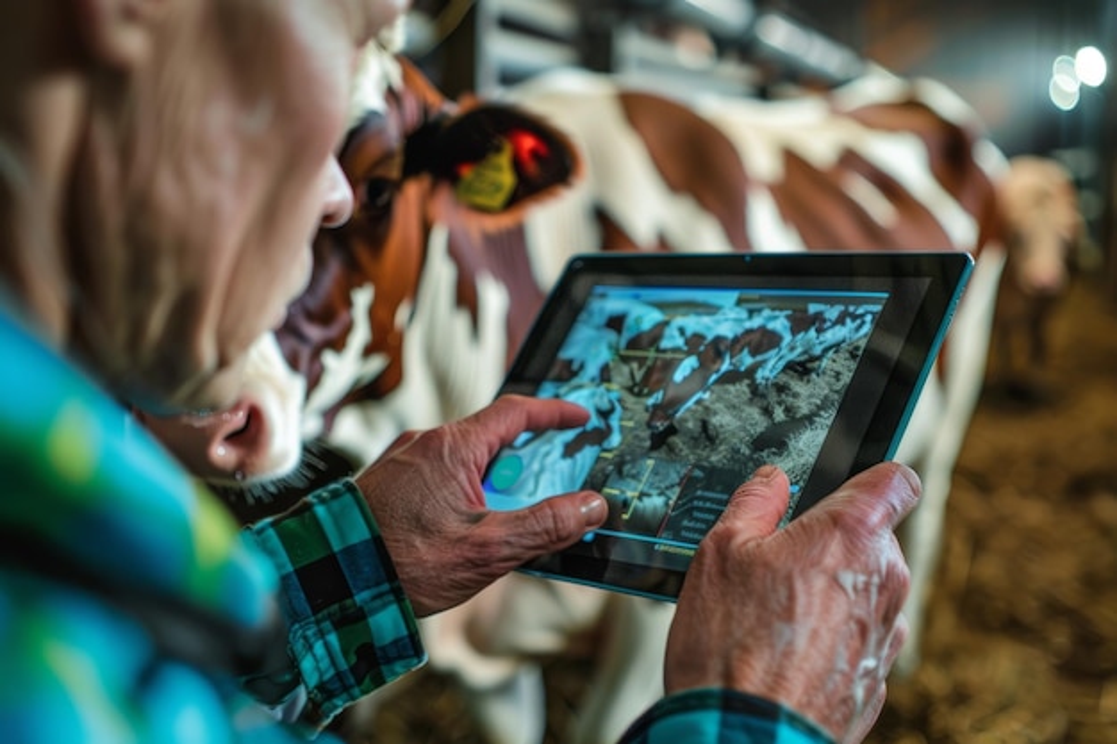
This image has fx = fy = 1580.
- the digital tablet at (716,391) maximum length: 25 cm
